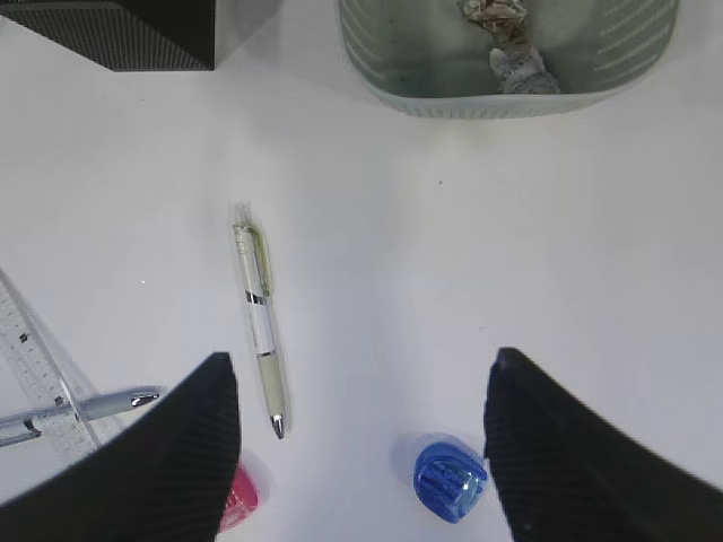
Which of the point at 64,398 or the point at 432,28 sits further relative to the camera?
the point at 64,398

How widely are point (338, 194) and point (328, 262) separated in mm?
44

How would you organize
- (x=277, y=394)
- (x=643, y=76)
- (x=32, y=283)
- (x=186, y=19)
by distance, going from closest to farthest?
(x=643, y=76), (x=186, y=19), (x=277, y=394), (x=32, y=283)

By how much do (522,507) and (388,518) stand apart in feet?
0.922

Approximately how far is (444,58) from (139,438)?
305 mm

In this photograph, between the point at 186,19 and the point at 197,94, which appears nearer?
the point at 186,19

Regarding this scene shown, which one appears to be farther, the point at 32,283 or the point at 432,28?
the point at 32,283

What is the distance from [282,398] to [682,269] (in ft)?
0.825

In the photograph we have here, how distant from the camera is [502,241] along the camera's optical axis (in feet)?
1.101

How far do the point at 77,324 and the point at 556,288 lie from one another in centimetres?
31.3

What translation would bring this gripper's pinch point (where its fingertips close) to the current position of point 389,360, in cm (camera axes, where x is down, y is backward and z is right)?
(4.5, -22.6, 1.7)

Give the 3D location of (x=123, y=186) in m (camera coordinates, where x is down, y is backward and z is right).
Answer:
(-0.042, -0.371, -0.160)

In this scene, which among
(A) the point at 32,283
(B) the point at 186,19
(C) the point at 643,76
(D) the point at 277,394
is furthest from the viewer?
(A) the point at 32,283

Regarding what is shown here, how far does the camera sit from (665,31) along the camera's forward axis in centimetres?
23.8

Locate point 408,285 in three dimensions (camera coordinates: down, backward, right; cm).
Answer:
(2.2, -34.5, 2.8)

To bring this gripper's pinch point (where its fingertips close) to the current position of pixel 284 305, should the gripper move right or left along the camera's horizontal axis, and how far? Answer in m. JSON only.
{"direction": "left", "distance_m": 0.050}

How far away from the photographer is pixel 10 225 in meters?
0.384

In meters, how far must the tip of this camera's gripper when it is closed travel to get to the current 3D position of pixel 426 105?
0.166

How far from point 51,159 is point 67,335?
0.120m

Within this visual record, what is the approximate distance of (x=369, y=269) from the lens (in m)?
0.348

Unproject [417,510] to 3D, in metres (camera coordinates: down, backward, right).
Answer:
(0.163, -0.347, 0.033)

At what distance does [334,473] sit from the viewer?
35.4 cm

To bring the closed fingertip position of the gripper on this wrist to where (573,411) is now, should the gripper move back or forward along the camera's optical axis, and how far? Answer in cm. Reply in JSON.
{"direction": "back", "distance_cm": 3.2}

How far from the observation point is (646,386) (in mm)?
325

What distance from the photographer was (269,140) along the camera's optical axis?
0.356m

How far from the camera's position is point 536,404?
0.091 m

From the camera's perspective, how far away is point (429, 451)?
33.6 cm
